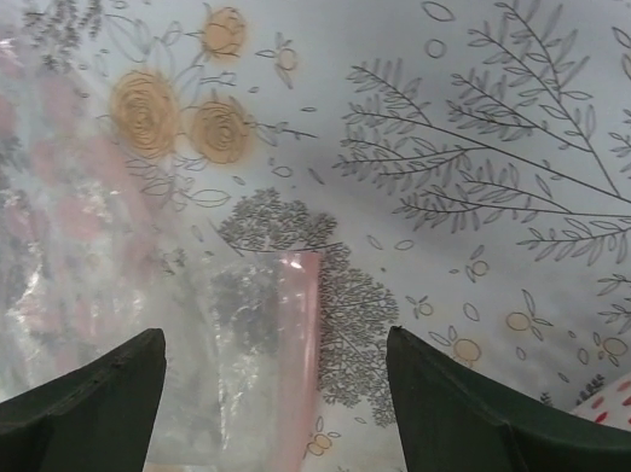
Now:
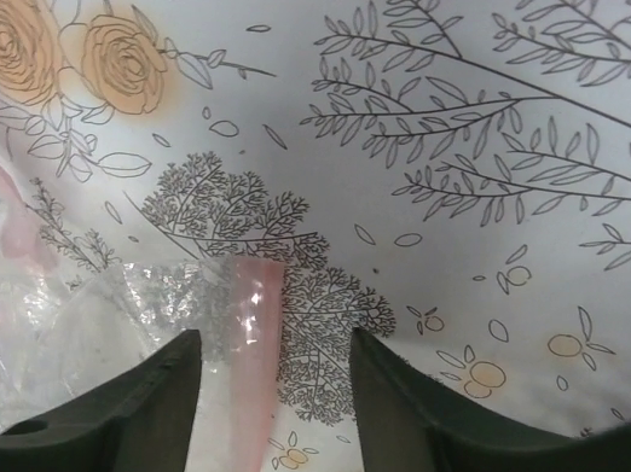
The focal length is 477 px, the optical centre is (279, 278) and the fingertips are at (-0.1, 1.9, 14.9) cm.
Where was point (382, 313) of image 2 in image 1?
[388, 303]
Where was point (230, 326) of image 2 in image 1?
[275, 321]
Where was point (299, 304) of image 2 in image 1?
[328, 299]
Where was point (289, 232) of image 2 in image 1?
[323, 243]
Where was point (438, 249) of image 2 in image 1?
[424, 251]
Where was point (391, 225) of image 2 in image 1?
[392, 234]
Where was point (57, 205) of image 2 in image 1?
[156, 230]
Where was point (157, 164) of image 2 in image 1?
[234, 197]
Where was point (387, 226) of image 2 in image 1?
[390, 235]
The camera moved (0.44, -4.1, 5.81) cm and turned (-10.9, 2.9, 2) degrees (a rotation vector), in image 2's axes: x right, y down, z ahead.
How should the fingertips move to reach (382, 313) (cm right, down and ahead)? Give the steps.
Match in image 1: (388, 303)
Lens distortion: small
With the camera's turn undone = (388, 303) rotated by (10.9, -2.9, -2) degrees = (363, 209)
Parallax in y = 209 - 313 = -104 px
Pixels from centre = 209 - 278 = -69 px
Depth = (focal length * move down - pixels from centre * move ahead) / parallax = (477 * (-4.1) - (-69) * 5.81) / (-104) = (-1955.7 - (-400.89)) / (-104) = -1554.81 / (-104) = 15.0 cm
Right of the camera = (x - centre x) * depth / focal length = (382 - 279) * 15.0 / 477 = 3.2 cm
Down from the camera = (y - centre y) * depth / focal length = (313 - 278) * 15.0 / 477 = 1.1 cm
From the fingertips = (right, down, depth) - fingertips = (3.2, 1.1, 15.0) - (-0.1, 1.9, 14.9) = (3.3, -0.8, 0.1) cm
If I closed now, would that point be between the fingertips? maybe
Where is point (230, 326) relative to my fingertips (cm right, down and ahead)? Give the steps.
Match in image 1: (275, 321)
Lens distortion: small
With the camera's turn undone = (275, 321) rotated by (10.9, -2.9, -2) degrees = (251, 231)
Parallax in y = 231 - 326 = -95 px
Pixels from centre = 231 - 278 = -47 px
Depth = (focal length * move down - pixels from centre * move ahead) / parallax = (477 * (-4.1) - (-47) * 5.81) / (-95) = (-1955.7 - (-273.07)) / (-95) = -1682.63 / (-95) = 17.7 cm
Right of the camera = (x - centre x) * depth / focal length = (230 - 279) * 17.7 / 477 = -1.8 cm
Down from the camera = (y - centre y) * depth / focal length = (326 - 278) * 17.7 / 477 = 1.8 cm
From the fingertips = (right, down, depth) - fingertips = (-1.8, 1.8, 17.7) - (-0.1, 1.9, 14.9) = (-1.7, -0.1, 2.8) cm
If I closed now, would that point be between the fingertips? no
